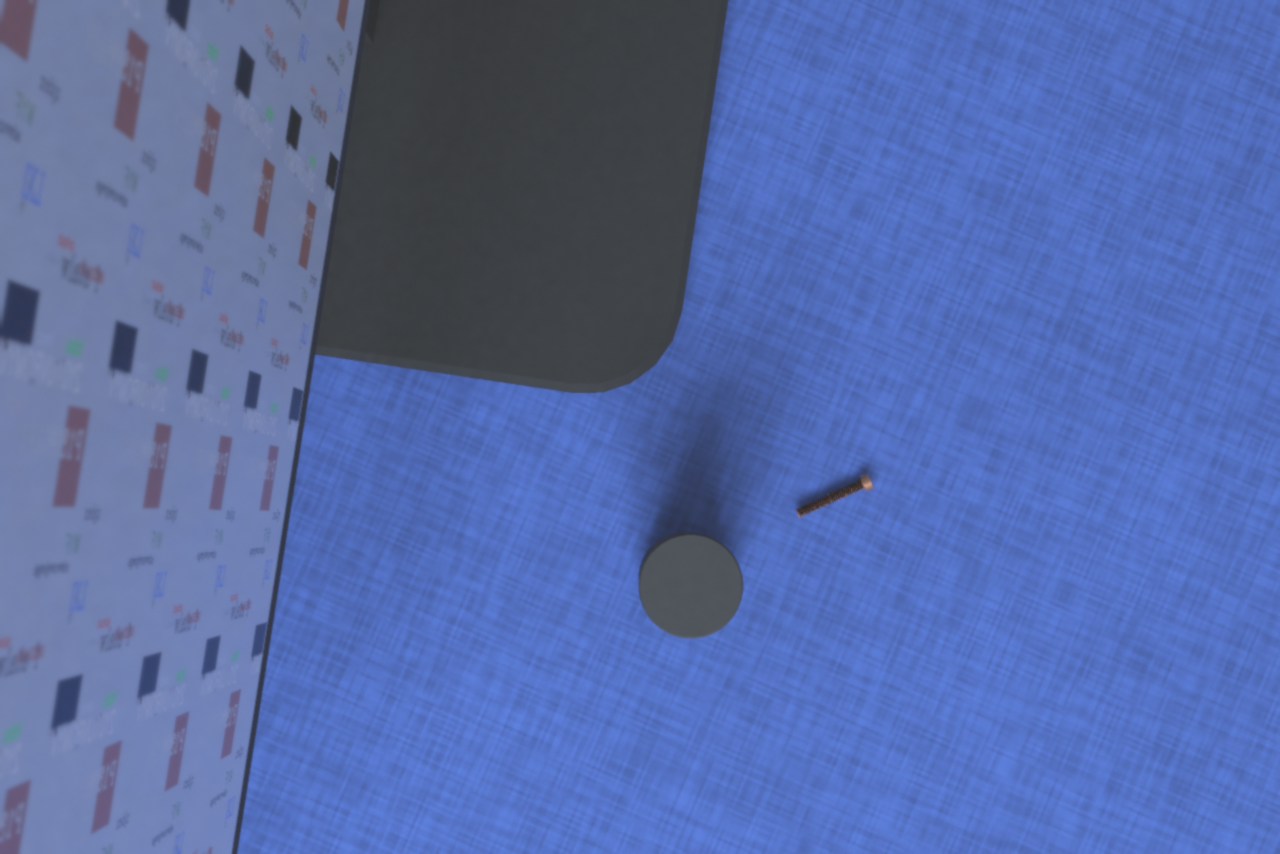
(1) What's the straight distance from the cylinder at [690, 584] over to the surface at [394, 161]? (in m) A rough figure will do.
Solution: 0.14 m
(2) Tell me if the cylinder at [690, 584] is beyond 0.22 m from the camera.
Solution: Yes
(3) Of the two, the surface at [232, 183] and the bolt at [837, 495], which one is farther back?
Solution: The bolt at [837, 495]
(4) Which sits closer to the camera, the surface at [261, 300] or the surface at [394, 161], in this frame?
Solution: The surface at [261, 300]
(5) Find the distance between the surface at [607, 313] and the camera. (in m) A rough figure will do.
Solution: 0.55 m
